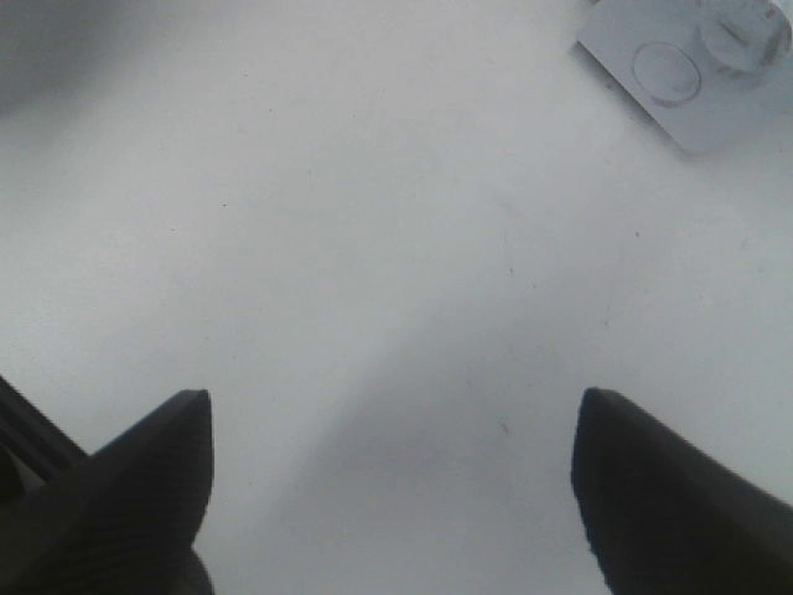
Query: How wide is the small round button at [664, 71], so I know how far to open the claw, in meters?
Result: 0.036 m
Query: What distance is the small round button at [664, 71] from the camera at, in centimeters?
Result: 30.5 cm
